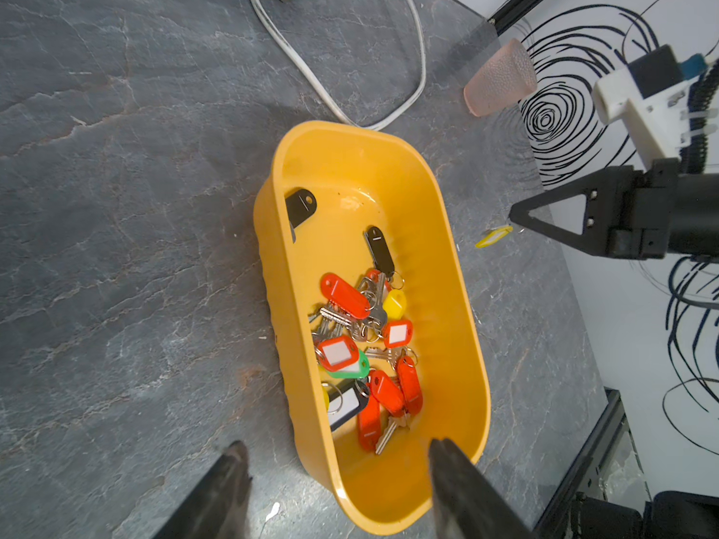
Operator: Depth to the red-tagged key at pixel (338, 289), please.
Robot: 269 millimeters
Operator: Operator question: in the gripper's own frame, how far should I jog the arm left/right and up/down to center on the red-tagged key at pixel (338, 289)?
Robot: left 1 millimeter, down 47 millimeters
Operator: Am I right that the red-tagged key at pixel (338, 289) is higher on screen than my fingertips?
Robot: yes
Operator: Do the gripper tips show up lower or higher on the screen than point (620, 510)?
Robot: higher
